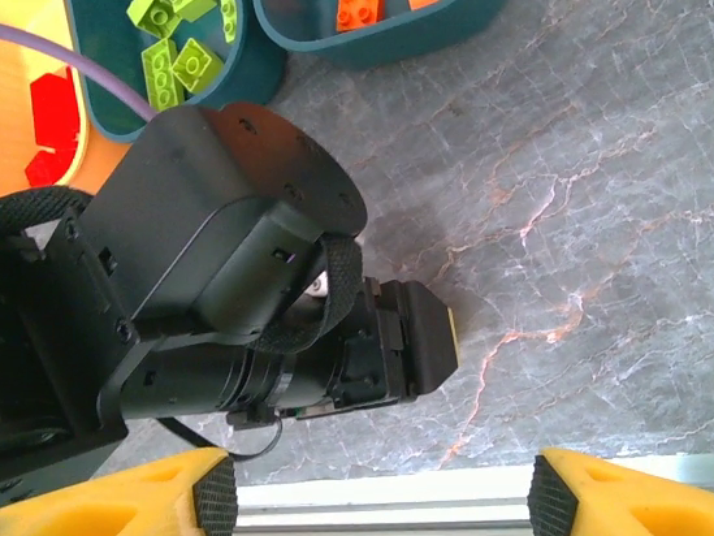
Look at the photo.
To put the orange lego at (362, 0) on the opposite side of the green square brick at (197, 65) in the camera's view, should it be moved left or right?
left
In image pixels, stepping by dx = x of the orange lego at (362, 0) minus x of the green square brick at (197, 65) moves you which way, right or left?
right
